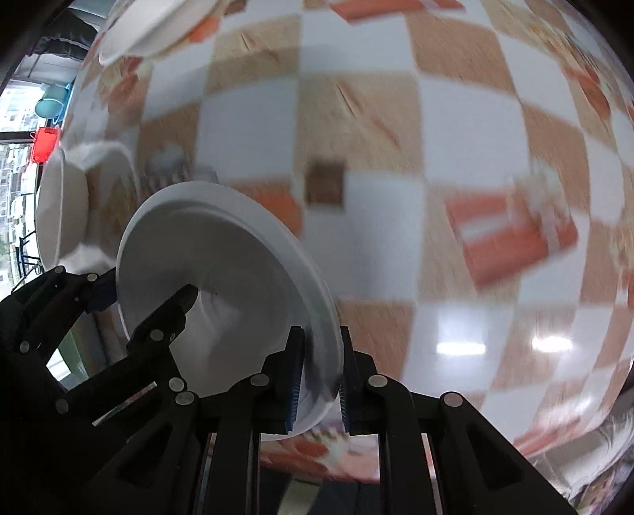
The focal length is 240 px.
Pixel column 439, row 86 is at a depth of 9.4 centimeters.
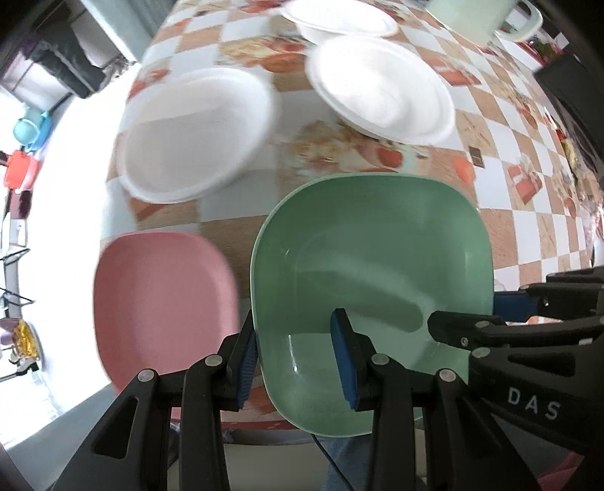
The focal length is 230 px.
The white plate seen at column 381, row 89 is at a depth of 18.5 centimeters.
